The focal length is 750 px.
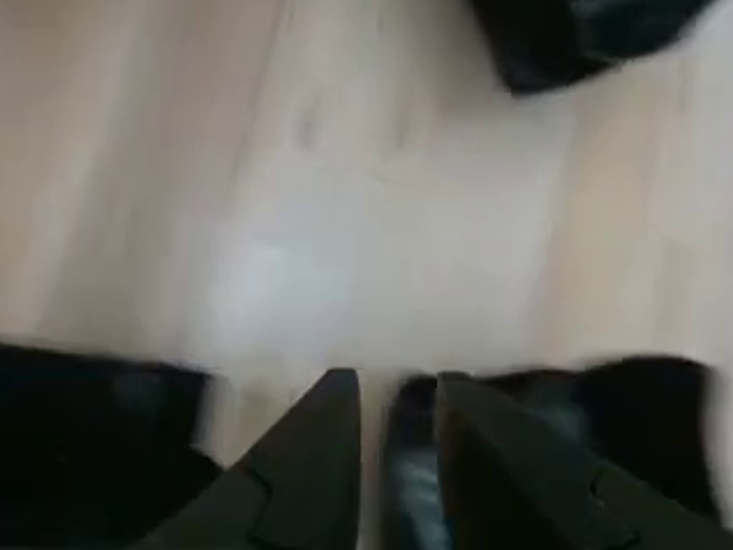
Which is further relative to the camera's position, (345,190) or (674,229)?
(674,229)

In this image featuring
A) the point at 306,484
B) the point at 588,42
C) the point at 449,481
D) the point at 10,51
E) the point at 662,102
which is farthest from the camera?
the point at 662,102

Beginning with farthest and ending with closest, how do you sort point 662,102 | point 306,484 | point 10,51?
1. point 662,102
2. point 10,51
3. point 306,484

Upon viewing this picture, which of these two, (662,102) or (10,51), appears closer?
(10,51)

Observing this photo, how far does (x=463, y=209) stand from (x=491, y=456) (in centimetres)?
14.7

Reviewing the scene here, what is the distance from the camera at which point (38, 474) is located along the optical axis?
0.520 feet

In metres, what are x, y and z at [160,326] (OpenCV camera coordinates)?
(-0.051, 0.013, 0.185)

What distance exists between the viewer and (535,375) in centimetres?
22.5

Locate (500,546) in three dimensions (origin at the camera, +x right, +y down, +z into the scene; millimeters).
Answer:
(14, 28, 80)

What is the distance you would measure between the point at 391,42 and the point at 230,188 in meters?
0.064

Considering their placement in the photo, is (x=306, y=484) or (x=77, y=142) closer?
(x=306, y=484)

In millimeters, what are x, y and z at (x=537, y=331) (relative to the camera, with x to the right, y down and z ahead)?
(52, 17, 232)

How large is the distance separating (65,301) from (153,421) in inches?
1.41

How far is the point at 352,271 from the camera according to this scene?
0.207 metres

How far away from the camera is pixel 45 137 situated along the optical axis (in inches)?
6.86

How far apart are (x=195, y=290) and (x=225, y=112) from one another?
0.047 meters

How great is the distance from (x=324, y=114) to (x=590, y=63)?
7.1 centimetres

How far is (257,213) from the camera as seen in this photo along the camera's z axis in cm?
19.6

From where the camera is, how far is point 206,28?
0.191 metres

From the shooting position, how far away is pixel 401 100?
8.44 inches

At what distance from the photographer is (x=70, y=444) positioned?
6.37 inches

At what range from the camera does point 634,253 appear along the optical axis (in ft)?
0.814
